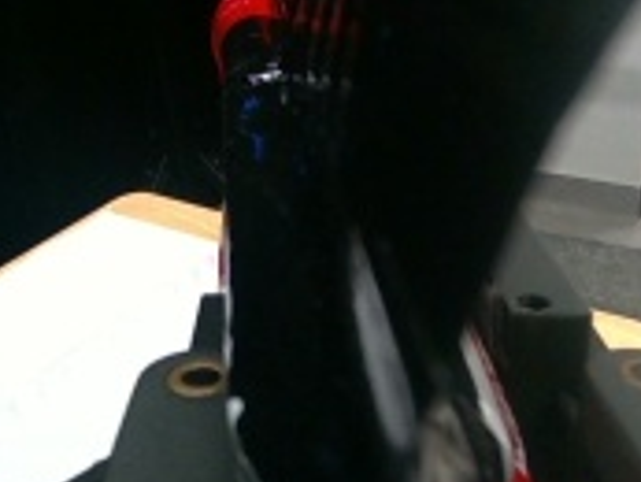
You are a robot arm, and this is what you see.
Q: Estimate the real-world distance between the spot at pixel <94, 153> and the spot at pixel <35, 113>.
1. 16.0 cm 2. 27.0 cm 3. 9.5 cm 4. 45.6 cm
A: 1. 16.0 cm
Q: distance from camera to the spot at pixel <94, 153>?
1. 106.8 cm 2. 228.0 cm 3. 333.1 cm 4. 156.0 cm
A: 4. 156.0 cm
Q: From where this photo was taken, how far away is the spot at pixel <116, 24>?
1. 515.7 cm 2. 144.5 cm 3. 76.5 cm 4. 273.0 cm
A: 2. 144.5 cm
Q: Who's farther from the camera here, the spot at pixel <331, 431> or the spot at pixel <35, 113>?
1. the spot at pixel <35, 113> 2. the spot at pixel <331, 431>
A: 1. the spot at pixel <35, 113>
Q: What's the 3D distance the spot at pixel <535, 335> to the spot at pixel <587, 413>, in centimeters?
A: 0.8 cm.
Q: Give the depth of the spot at pixel <372, 380> relative to the camera.
1. 6.3 cm 2. 4.1 cm
A: 1. 6.3 cm
Q: How long would a straight line from the spot at pixel <116, 24> to the spot at pixel <372, 380> be?
1. 280.7 cm 2. 79.0 cm 3. 148.9 cm
A: 3. 148.9 cm
Q: please estimate depth for the spot at pixel <535, 335>
1. 7.6 cm 2. 3.7 cm
A: 1. 7.6 cm
